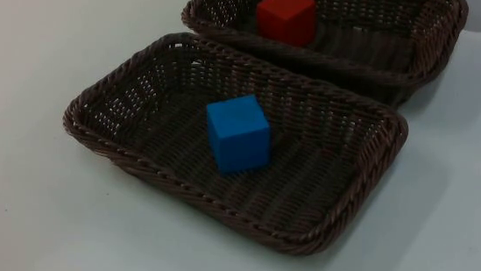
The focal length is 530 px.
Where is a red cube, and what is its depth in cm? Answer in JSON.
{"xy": [287, 16], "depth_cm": 60.1}
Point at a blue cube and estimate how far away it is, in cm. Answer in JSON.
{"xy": [238, 134], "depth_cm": 48.6}
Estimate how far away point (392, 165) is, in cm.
53.8
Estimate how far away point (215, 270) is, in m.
0.464
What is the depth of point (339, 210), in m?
0.424
